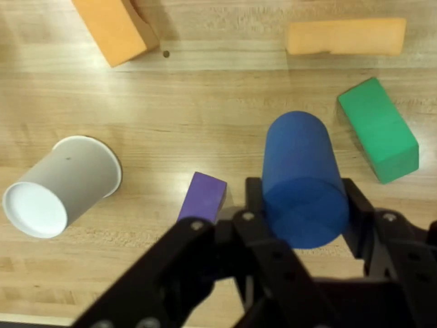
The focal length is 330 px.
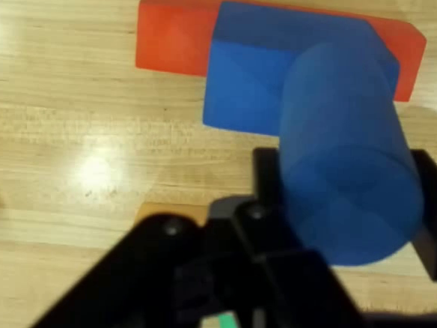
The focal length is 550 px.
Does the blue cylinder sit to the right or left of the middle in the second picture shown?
right
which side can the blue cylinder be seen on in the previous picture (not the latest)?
right
